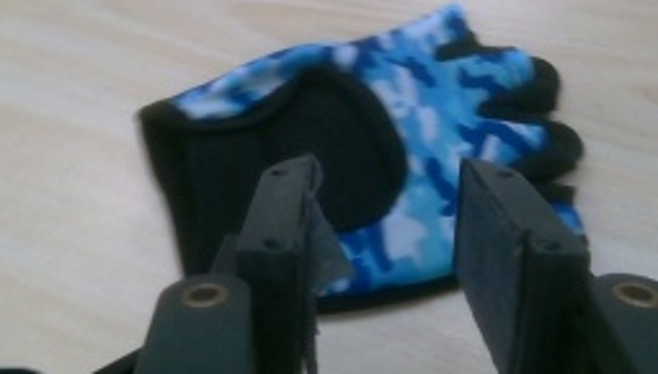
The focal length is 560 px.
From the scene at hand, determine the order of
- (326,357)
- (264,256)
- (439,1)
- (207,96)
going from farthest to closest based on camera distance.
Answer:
(439,1) → (207,96) → (326,357) → (264,256)

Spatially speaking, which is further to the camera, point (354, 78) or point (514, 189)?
point (354, 78)

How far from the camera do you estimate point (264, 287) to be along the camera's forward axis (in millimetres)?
74

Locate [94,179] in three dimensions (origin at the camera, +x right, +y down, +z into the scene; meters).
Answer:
(-0.078, -0.003, 0.187)

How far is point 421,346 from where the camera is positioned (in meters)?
0.149

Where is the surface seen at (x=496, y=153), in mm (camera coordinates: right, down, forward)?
(48, -10, 161)

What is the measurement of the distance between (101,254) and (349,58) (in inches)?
3.84

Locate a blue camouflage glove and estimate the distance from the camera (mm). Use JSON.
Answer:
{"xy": [370, 158], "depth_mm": 163}

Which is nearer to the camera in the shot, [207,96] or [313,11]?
[207,96]

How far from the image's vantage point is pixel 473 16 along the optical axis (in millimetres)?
197

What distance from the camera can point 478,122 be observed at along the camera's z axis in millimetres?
166

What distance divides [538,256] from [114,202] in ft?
0.479

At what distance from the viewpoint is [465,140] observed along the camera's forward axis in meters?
0.164

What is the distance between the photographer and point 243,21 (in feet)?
0.692

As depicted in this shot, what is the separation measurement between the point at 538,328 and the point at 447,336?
0.079 metres

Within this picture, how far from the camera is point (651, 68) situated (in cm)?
17.9

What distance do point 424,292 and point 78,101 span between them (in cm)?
14.1

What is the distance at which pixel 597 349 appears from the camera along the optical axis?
6.6cm
